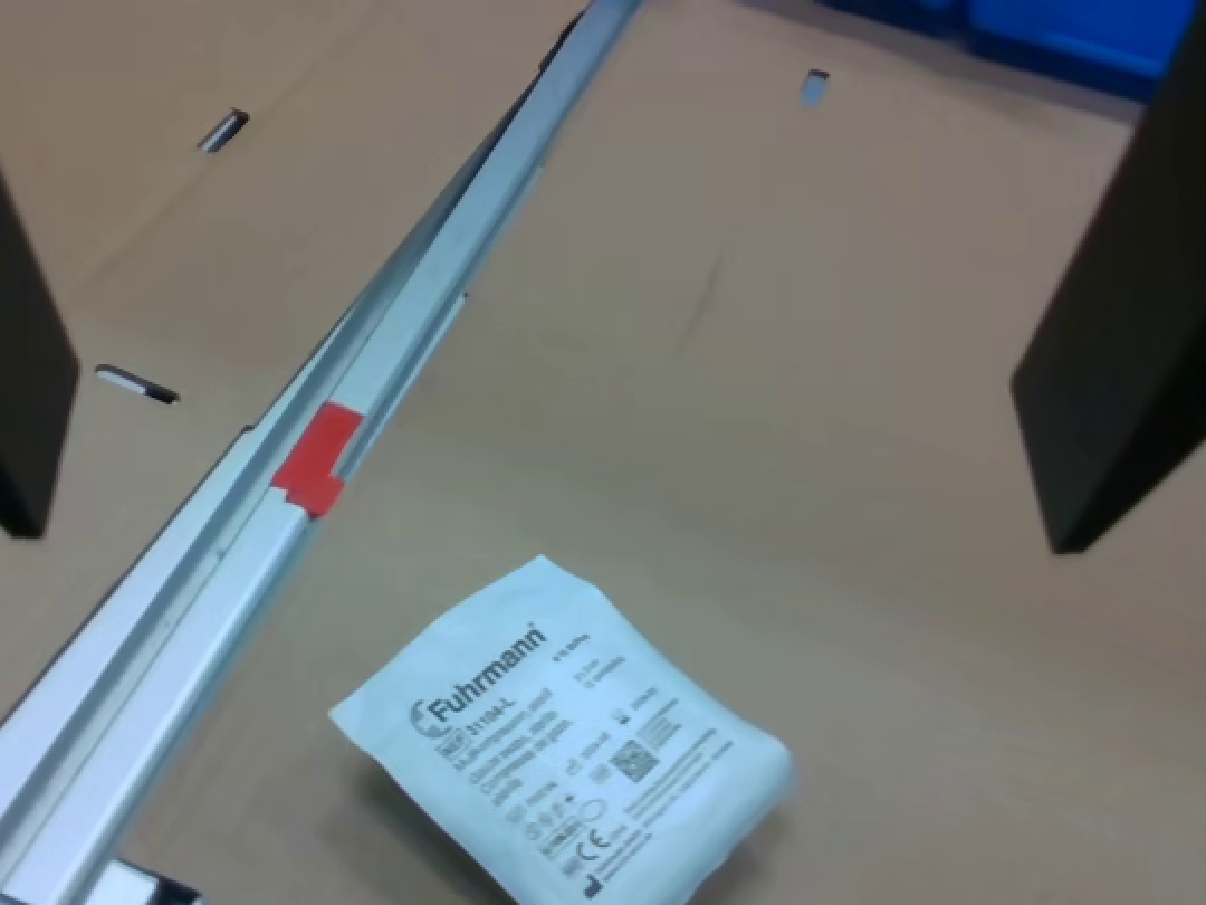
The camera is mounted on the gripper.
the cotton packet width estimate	9 centimetres.
